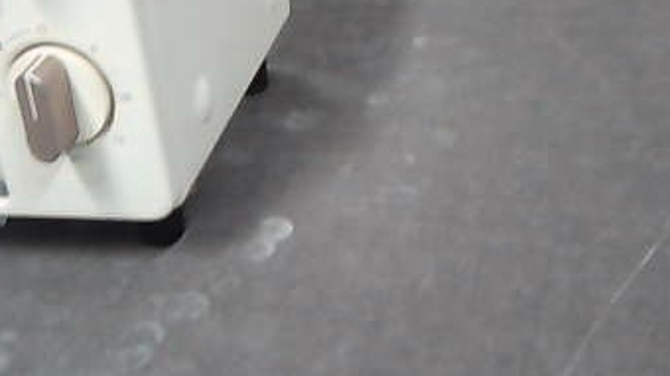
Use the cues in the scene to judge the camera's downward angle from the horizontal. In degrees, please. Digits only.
31

